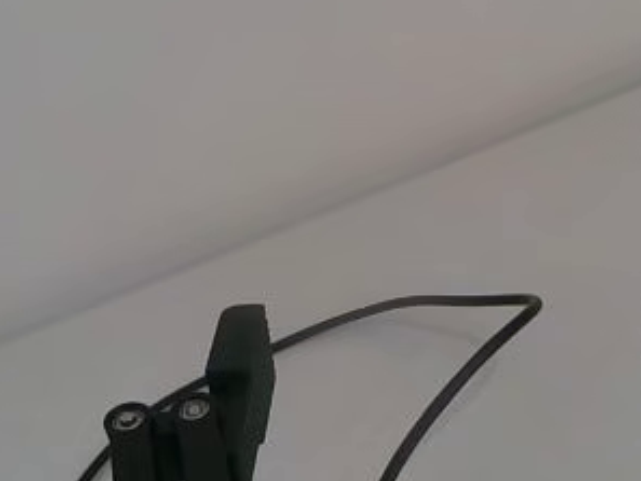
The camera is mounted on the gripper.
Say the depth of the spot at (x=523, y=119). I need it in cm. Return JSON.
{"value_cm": 57.5}
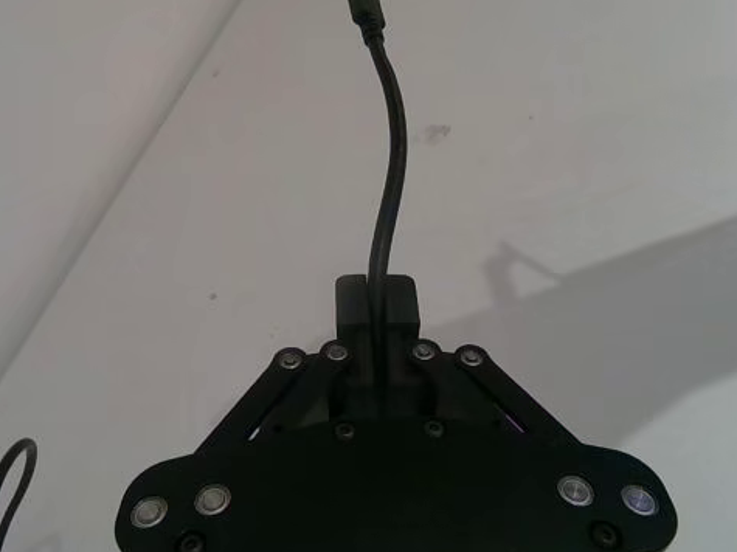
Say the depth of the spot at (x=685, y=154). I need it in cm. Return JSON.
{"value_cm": 31.5}
